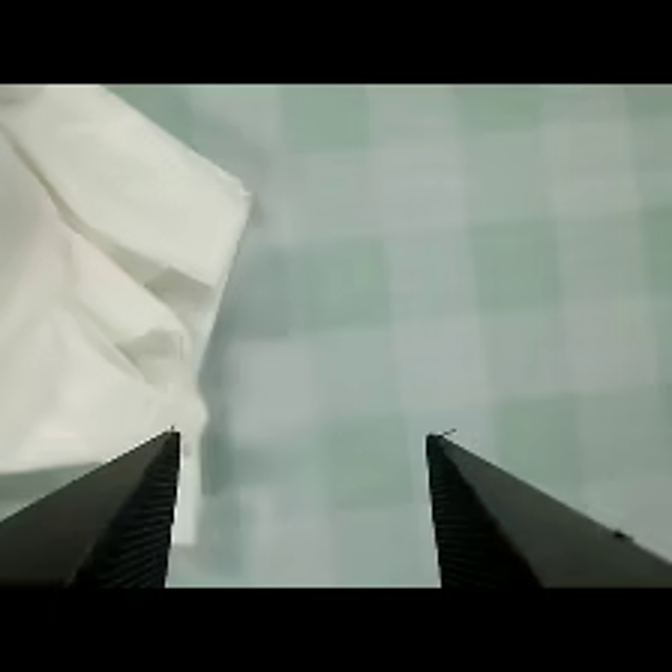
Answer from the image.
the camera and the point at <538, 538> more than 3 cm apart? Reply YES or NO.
YES
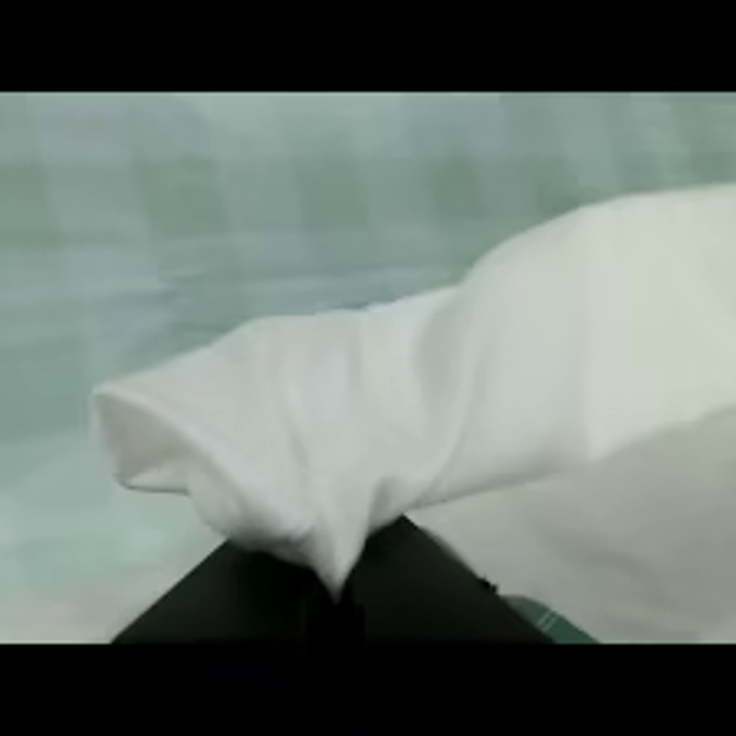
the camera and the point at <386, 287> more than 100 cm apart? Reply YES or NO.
NO
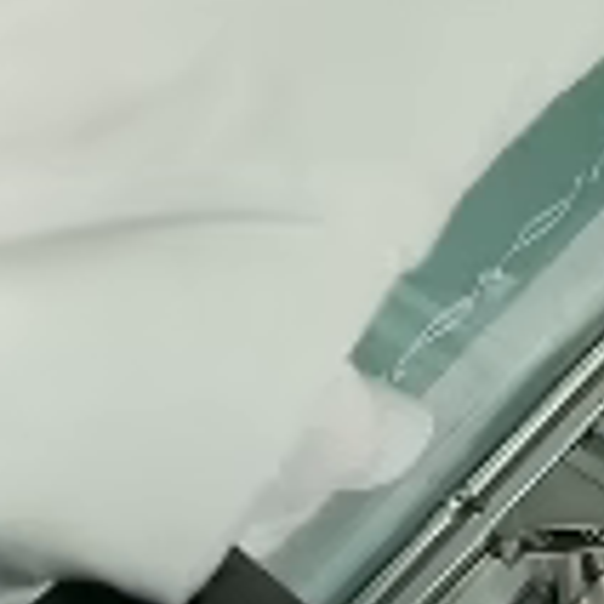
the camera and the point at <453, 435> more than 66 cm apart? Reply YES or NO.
NO
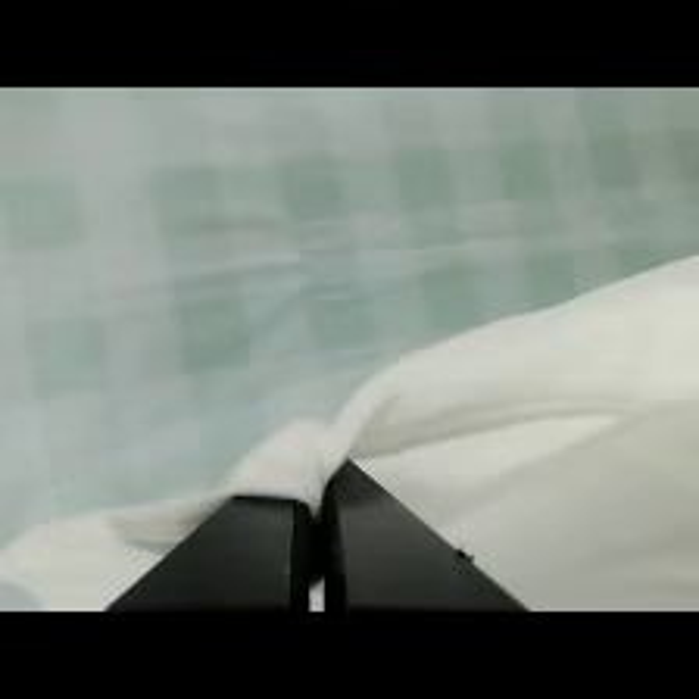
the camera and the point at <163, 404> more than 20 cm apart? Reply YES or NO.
YES
